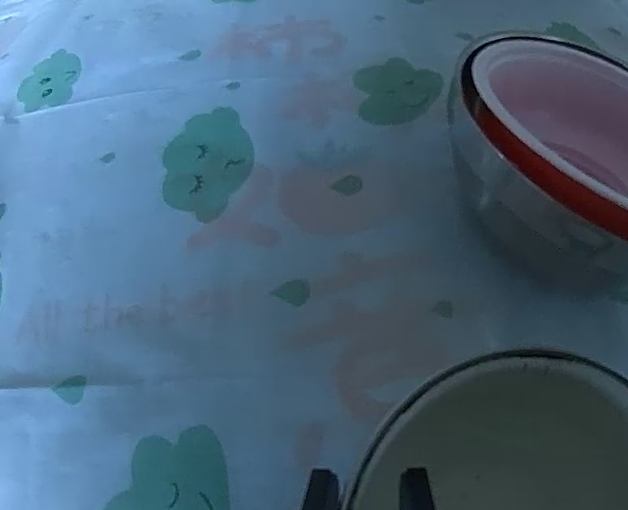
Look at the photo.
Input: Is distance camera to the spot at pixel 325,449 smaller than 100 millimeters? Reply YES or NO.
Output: NO
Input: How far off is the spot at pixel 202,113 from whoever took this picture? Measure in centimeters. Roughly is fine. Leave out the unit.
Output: 24
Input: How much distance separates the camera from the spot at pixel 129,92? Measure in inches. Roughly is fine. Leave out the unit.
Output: 10
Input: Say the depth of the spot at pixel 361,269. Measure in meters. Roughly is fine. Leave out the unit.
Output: 0.19
